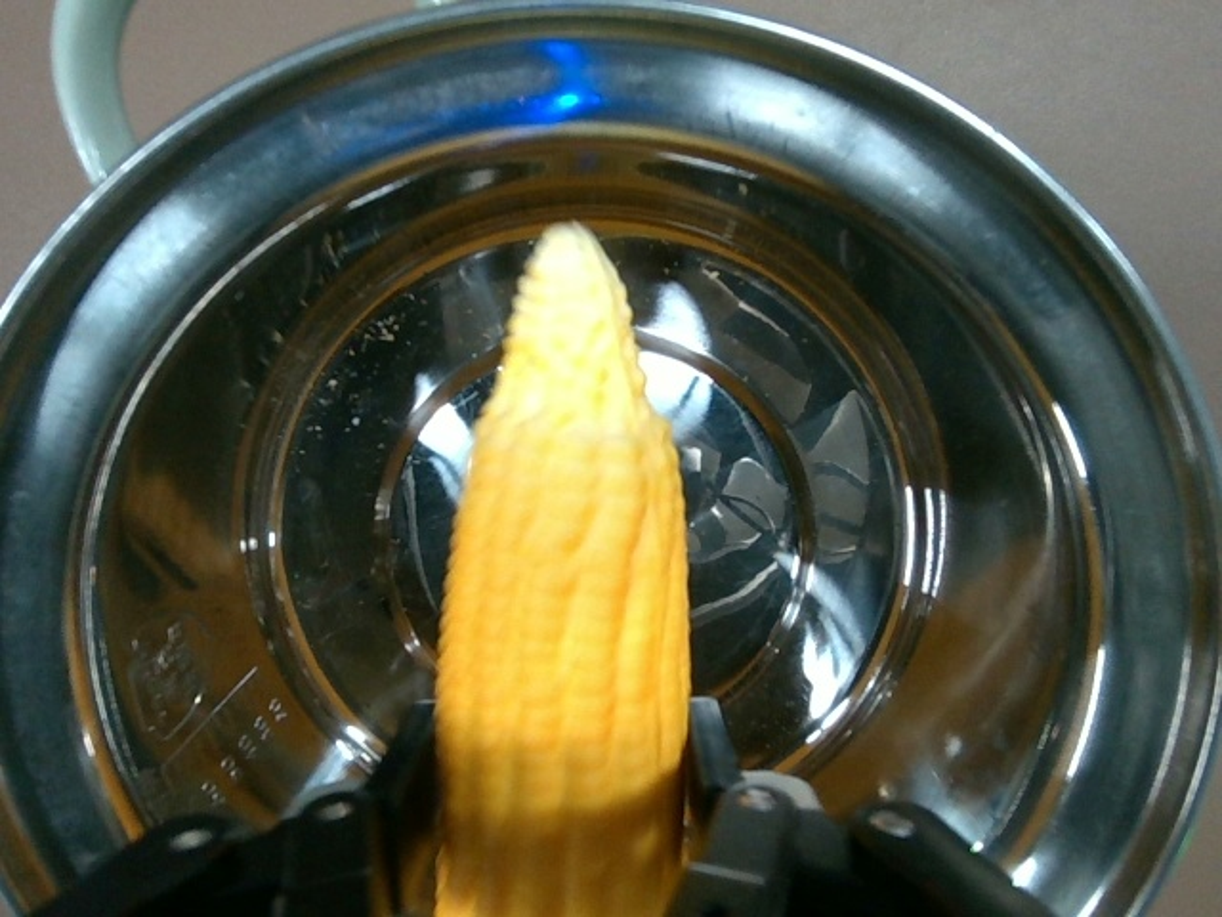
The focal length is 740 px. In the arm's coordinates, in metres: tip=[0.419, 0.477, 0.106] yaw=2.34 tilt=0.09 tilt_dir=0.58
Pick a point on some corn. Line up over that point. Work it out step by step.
Corn: at (562, 667)
Spot straight below the gripper: (567, 730)
Gap right in the image ~ 0.001 m
Gap up in the image ~ 0.027 m
Image right, in the arm's axes = (cos(yaw), sin(yaw)) = (cos(2.34), sin(2.34)) = (-0.696, 0.718)
Image up, in the arm's axes = (-sin(yaw), cos(yaw)) = (-0.718, -0.696)
Move = gap right * image right + gap up * image up = 0.001 * (-0.696, 0.718) + 0.027 * (-0.718, -0.696) = (-0.020, -0.018) m
Target = tip + move = (0.419, 0.477) + (-0.020, -0.018) = (0.399, 0.459) m
Distance to move = sqrt((-0.020)**2 + (-0.018)**2) = 0.027 m
Lined up before the move (within 0.02 m)? 0.027 >= 0.02, so no
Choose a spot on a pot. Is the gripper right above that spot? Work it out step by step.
Pot: at (923, 386)
Spot straight below the gripper: (567, 730)
Gap right in the image ~ 0.096 m
Gap up in the image ~ 0.070 m
Image right, in the arm's axes = (cos(yaw), sin(yaw)) = (cos(2.34), sin(2.34)) = (-0.696, 0.718)
Image up, in the arm's axes = (-sin(yaw), cos(yaw)) = (-0.718, -0.696)
Move = gap right * image right + gap up * image up = 0.096 * (-0.696, 0.718) + 0.070 * (-0.718, -0.696) = (-0.117, 0.020) m
Target = tip + move = (0.419, 0.477) + (-0.117, 0.020) = (0.302, 0.497) m
Distance to move = sqrt((-0.117)**2 + 0.020**2) = 0.119 m
Lined up (within 0.02 m)? 0.119 >= 0.02, so no
